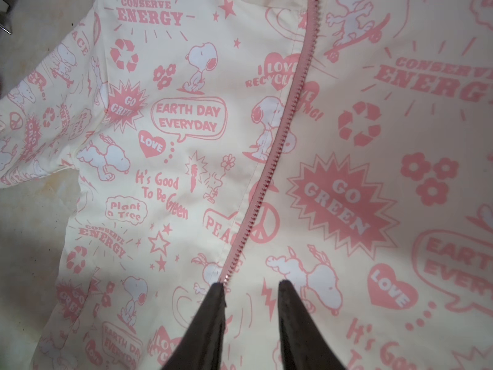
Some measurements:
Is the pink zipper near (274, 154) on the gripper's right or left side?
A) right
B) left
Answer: A) right
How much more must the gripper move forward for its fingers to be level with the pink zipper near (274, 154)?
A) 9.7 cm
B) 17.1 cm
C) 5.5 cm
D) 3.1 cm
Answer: A) 9.7 cm
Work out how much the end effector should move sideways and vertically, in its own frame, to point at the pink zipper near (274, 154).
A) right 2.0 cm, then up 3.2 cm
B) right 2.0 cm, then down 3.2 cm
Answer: A) right 2.0 cm, then up 3.2 cm
